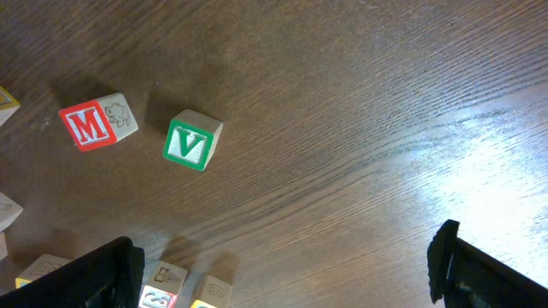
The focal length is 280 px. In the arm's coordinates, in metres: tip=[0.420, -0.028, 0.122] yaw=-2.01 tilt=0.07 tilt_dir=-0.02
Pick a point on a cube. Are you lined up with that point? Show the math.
Cube: at (164, 283)
Where the gripper would land: (277, 138)
Gap right in the image ≈ -0.099 m
Gap up in the image ≈ -0.133 m
Image right, in the arm's axes = (cos(yaw), sin(yaw)) = (cos(-2.01), sin(-2.01)) = (-0.425, -0.905)
Image up, in the arm's axes = (-sin(yaw), cos(yaw)) = (0.905, -0.425)
Move = gap right × image right + gap up × image up = -0.099 × (-0.425, -0.905) + (-0.133) × (0.905, -0.425) = (-0.078, 0.146) m
Goal = tip + move = (0.420, -0.028) + (-0.078, 0.146) = (0.342, 0.118) m
Length of the move = √((-0.078)² + 0.146²) = 0.166 m
Lined up (within 0.02 m)? 0.166 ≥ 0.02, so no
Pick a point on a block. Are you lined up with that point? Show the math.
Block: at (99, 122)
Where the gripper would land: (277, 138)
Gap right in the image ≈ -0.117 m
Gap up in the image ≈ 0.020 m
Image right, in the arm's axes = (cos(yaw), sin(yaw)) = (cos(-2.01), sin(-2.01)) = (-0.425, -0.905)
Image up, in the arm's axes = (-sin(yaw), cos(yaw)) = (0.905, -0.425)
Move = gap right × image right + gap up × image up = -0.117 × (-0.425, -0.905) + 0.020 × (0.905, -0.425) = (0.068, 0.097) m
Goal = tip + move = (0.420, -0.028) + (0.068, 0.097) = (0.488, 0.069) m
Length of the move = √(0.068² + 0.097²) = 0.118 m
Lined up (within 0.02 m)? 0.118 ≥ 0.02, so no
